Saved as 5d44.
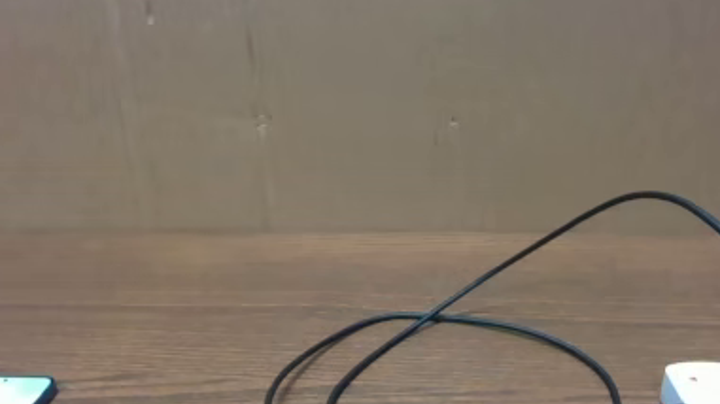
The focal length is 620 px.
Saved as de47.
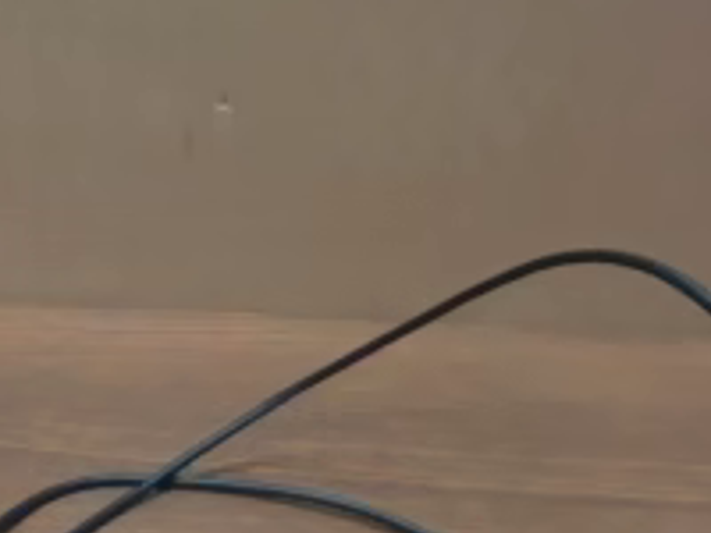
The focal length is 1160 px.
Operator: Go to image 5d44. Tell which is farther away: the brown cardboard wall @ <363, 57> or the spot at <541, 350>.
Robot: The brown cardboard wall @ <363, 57>
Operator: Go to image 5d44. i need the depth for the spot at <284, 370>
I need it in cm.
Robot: 40.6 centimeters
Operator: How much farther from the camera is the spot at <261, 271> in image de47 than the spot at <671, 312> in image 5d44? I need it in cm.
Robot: 15.9 centimeters
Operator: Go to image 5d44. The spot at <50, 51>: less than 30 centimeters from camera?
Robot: Nope
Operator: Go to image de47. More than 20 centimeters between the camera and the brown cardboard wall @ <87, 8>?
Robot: Yep
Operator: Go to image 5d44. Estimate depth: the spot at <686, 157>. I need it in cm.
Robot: 58.2 centimeters
